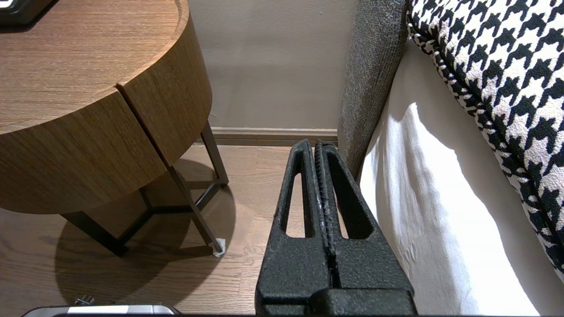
Point (217,247): less than 30 centimeters from camera? -> Nope
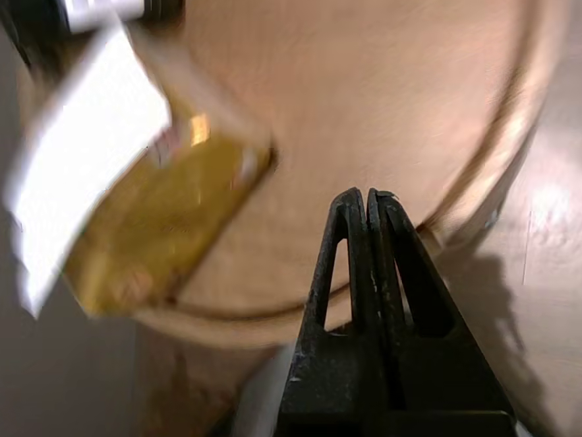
Point (484,28): less than 10 centimeters from camera? -> Nope
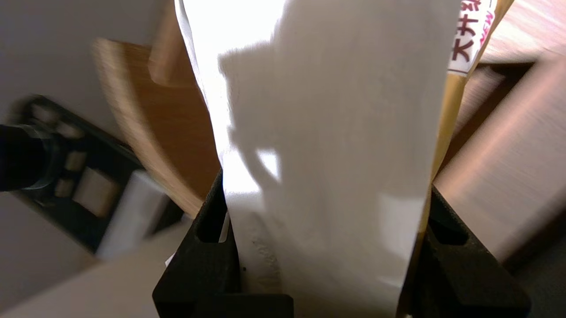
Point (129,231): less than 70 centimeters from camera? -> Yep
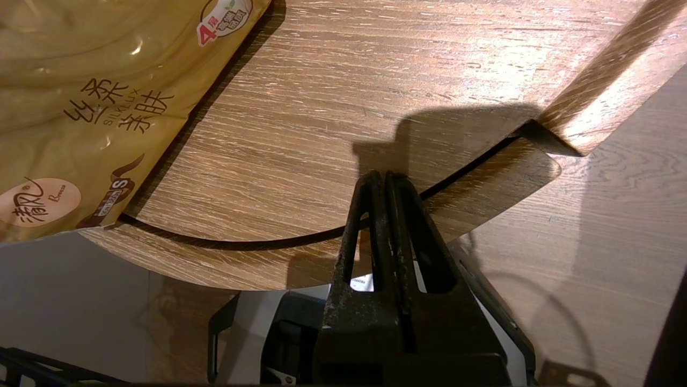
Point (633,271): less than 90 centimeters from camera? -> Yep
